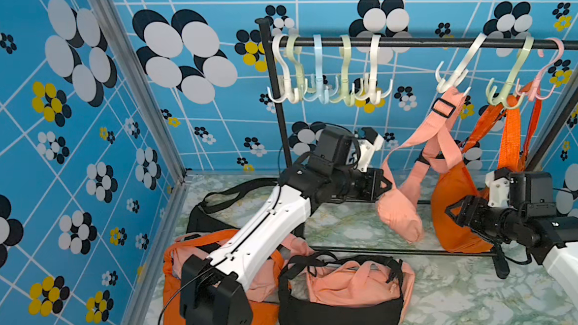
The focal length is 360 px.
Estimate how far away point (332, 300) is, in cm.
90.2
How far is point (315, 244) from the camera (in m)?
1.056
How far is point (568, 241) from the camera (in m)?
0.532
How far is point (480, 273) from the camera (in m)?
0.989
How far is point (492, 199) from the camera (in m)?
0.717
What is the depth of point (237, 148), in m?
1.205
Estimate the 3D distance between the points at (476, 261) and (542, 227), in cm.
48.6
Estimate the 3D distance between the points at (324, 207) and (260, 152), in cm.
29.8
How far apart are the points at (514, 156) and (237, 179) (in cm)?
83.1
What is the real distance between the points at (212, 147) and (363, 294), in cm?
68.7
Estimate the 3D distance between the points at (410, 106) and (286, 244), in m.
0.549
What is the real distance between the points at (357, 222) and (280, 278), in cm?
33.5
